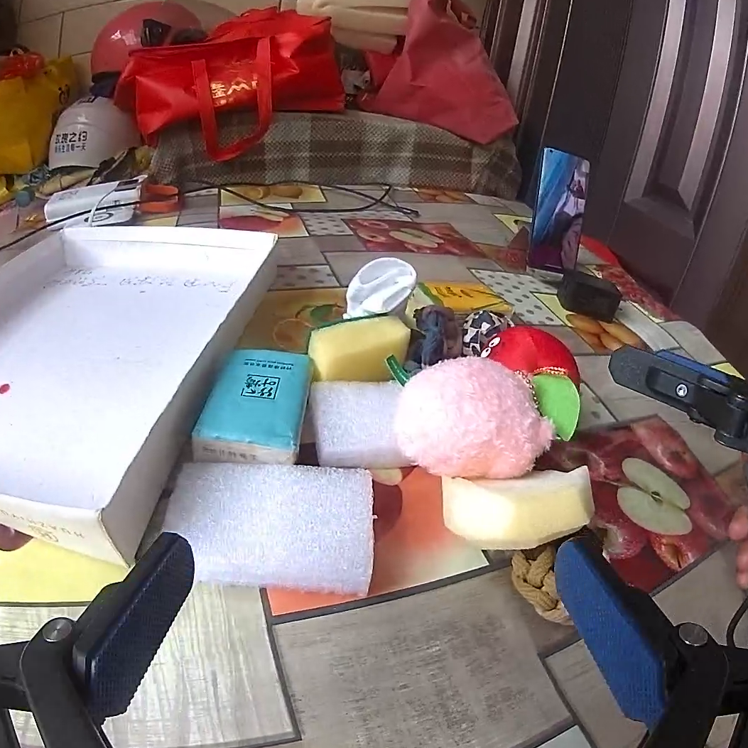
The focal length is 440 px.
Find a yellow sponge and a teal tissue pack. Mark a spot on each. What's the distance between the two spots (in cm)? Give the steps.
Yellow sponge: pixel (359, 348), depth ~ 24.2 cm
Teal tissue pack: pixel (252, 408), depth ~ 20.4 cm
Difference in the image plane ~ 6.1 cm
Depth difference = 24.2 - 20.4 = 3.8 cm
Straight-line distance = sqrt(difference in the image plane**2 + depth difference**2) = sqrt(6.1**2 + 3.8**2) = 7.2 cm
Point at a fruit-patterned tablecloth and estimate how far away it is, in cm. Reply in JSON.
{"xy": [423, 675], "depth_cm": 15.2}
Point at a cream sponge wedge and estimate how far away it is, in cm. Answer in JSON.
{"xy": [515, 508], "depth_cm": 15.9}
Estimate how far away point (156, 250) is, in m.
0.352
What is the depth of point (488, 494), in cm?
16.9
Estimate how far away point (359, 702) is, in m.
0.140
